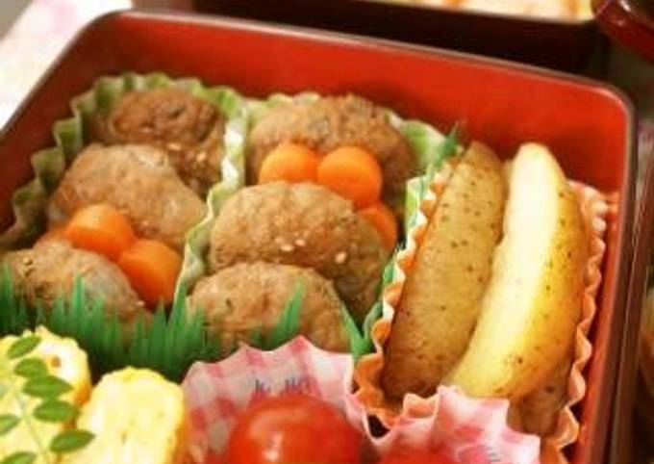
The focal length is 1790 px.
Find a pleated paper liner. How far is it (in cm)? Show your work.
Pixel: (391, 299)
Edge pixels: (354, 400), (602, 259)
Size in pixels = √((602 − 354)² + (400 − 259)²) = 285 px
Actual size ≈ 6.3 cm
Depth = focal length × actual size / size in pixels = 1790 × 6.3 / 285 = 39.6 cm
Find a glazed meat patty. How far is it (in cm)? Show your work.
Pixel: (301, 238)
Edge pixels: (220, 211), (384, 265)
Size in pixels = √((384 − 220)² + (265 − 211)²) = 173 px
Actual size ≈ 4.0 cm
Depth = focal length × actual size / size in pixels = 1790 × 4.0 / 173 = 41.4 cm
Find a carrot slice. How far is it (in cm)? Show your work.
Pixel: (100, 230)
Edge pixels: (67, 224), (135, 237)
Size in pixels = √((135 − 67)² + (237 − 224)²) = 69 px
Actual size ≈ 1.6 cm
Depth = focal length × actual size / size in pixels = 1790 × 1.6 / 69 = 41.5 cm
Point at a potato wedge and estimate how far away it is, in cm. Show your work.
Pixel: (529, 284)
Edge pixels: (504, 396), (554, 159)
Size in pixels = √((554 − 504)² + (396 − 159)²) = 242 px
Actual size ≈ 5.4 cm
Depth = focal length × actual size / size in pixels = 1790 × 5.4 / 242 = 39.9 cm
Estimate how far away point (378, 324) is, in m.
0.394
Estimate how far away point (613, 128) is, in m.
0.442
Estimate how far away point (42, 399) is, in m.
0.358
